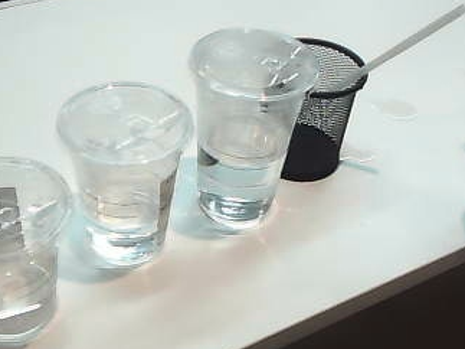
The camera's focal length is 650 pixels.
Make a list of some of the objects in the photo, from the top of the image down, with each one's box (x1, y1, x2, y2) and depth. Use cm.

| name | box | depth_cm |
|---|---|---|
| clear plastic cup | [190, 29, 318, 229] | 46.2 |
| black mesh pen holder | [281, 37, 367, 182] | 57.5 |
| clear plastic cup | [58, 82, 193, 267] | 44.8 |

